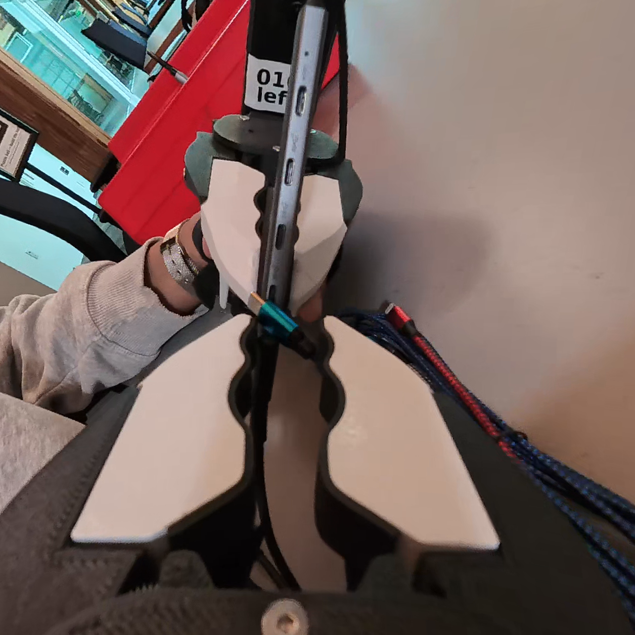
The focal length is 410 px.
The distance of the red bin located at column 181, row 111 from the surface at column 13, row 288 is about 422cm.
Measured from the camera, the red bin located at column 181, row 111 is 38cm away.
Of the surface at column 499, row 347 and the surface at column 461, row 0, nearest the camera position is the surface at column 499, row 347.
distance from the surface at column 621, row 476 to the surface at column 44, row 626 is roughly 16cm
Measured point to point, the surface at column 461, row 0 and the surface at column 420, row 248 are 24cm apart.
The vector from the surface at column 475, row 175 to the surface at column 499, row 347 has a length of 11cm.
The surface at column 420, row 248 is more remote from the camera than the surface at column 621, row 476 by 11cm.
